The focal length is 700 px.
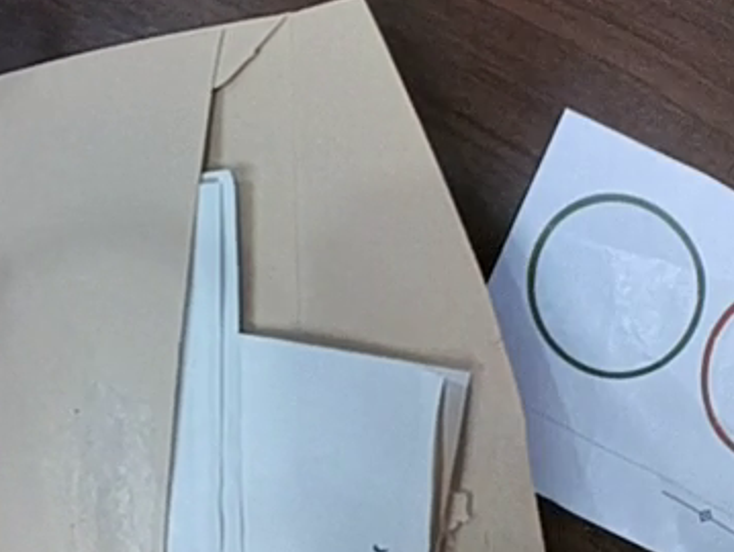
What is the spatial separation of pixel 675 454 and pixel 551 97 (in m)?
0.070

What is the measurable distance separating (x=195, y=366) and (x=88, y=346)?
27 mm

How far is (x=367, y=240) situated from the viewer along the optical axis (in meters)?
0.125

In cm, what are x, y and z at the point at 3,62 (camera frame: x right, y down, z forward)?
(-9.0, -5.6, 15.3)

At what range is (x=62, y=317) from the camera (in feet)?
0.464

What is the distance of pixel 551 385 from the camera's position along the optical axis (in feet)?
0.402

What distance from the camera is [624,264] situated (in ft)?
0.395

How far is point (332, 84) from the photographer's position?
5.10 inches

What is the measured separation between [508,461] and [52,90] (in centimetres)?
12.7

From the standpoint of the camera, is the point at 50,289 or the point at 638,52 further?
the point at 50,289

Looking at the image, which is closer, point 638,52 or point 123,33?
point 638,52

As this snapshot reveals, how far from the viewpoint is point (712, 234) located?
118mm

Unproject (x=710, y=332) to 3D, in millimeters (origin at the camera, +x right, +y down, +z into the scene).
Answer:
(63, 9, 116)

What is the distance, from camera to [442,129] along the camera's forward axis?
0.427 feet

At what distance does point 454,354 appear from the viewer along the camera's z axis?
117mm

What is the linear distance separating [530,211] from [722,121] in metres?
0.043

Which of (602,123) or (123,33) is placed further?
(123,33)

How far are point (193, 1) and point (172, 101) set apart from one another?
25mm

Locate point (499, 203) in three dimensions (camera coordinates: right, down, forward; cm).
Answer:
(2.5, -1.4, 12.7)

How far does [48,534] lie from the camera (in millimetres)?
139

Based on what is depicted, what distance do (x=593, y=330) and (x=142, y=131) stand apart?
0.098m
